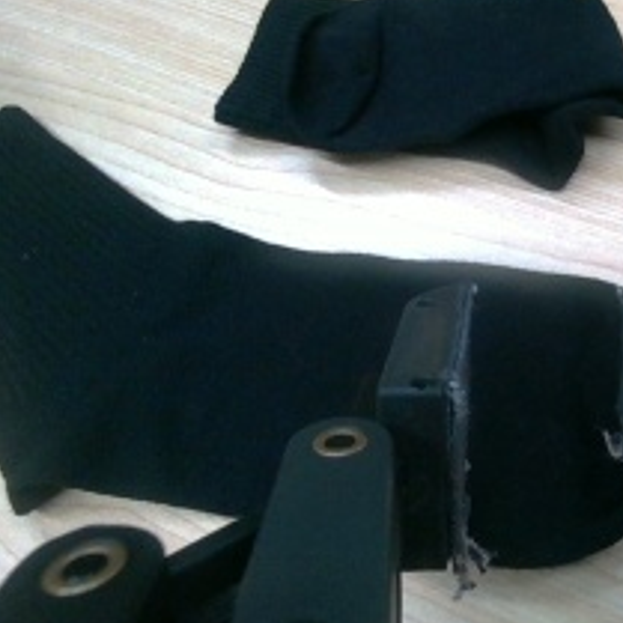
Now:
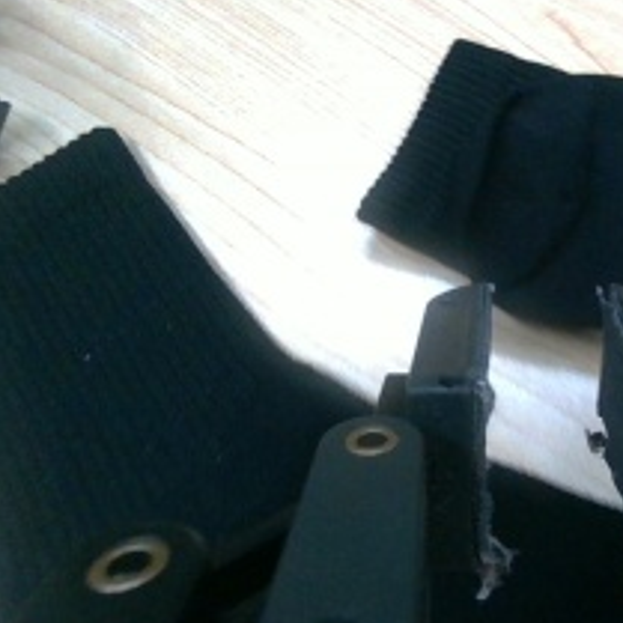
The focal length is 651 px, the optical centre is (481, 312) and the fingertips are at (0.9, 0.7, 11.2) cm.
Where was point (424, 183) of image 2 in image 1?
[259, 88]
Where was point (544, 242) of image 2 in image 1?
[352, 106]
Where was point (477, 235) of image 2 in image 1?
[305, 114]
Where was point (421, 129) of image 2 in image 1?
[253, 54]
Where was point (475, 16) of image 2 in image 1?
out of view
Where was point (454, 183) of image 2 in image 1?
[279, 82]
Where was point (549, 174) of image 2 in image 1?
[349, 60]
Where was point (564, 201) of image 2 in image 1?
[363, 75]
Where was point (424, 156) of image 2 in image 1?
[257, 71]
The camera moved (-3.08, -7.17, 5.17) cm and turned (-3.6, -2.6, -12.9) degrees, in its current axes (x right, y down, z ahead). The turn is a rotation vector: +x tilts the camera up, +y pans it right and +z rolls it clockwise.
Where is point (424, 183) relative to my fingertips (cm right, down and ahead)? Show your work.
In image 1: (259, 88)
Lens distortion: small
Corrected for the turn = (259, 88) rotated by (3.6, 2.6, 12.9) degrees = (347, 3)
Shift in y = 3 - 183 = -180 px
Pixels from centre = 3 - 312 = -309 px
Depth = (focal length * move down - pixels from centre * move ahead) / shift = (651 * (-7.17) - (-309) * 5.17) / (-180) = (-4667.67 - (-1597.53)) / (-180) = -3070.14 / (-180) = 17.1 cm
Right of the camera = (x - centre x) * depth / focal length = (424 - 481) * 17.1 / 651 = -1.5 cm
Down from the camera = (y - centre y) * depth / focal length = (183 - 312) * 17.1 / 651 = -3.4 cm
From the fingertips = (right, down, depth) - fingertips = (-1.5, -3.4, 17.1) - (0.9, 0.7, 11.2) = (-2.4, -4.1, 5.9) cm
Would closing now pinch that exact spot? no
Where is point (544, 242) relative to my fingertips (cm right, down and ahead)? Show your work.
In image 1: (352, 106)
Lens distortion: small
Corrected for the turn = (352, 106) rotated by (3.6, 2.6, 12.9) degrees = (434, 41)
Shift in y = 41 - 242 = -201 px
Pixels from centre = 41 - 312 = -271 px
Depth = (focal length * move down - pixels from centre * move ahead) / shift = (651 * (-7.17) - (-271) * 5.17) / (-201) = (-4667.67 - (-1401.07)) / (-201) = -3266.6 / (-201) = 16.3 cm
Right of the camera = (x - centre x) * depth / focal length = (544 - 481) * 16.3 / 651 = 1.6 cm
Down from the camera = (y - centre y) * depth / focal length = (242 - 312) * 16.3 / 651 = -1.8 cm
From the fingertips = (right, down, depth) - fingertips = (1.6, -1.8, 16.3) - (0.9, 0.7, 11.2) = (0.7, -2.5, 5.1) cm
Would closing now pinch that exact spot? no
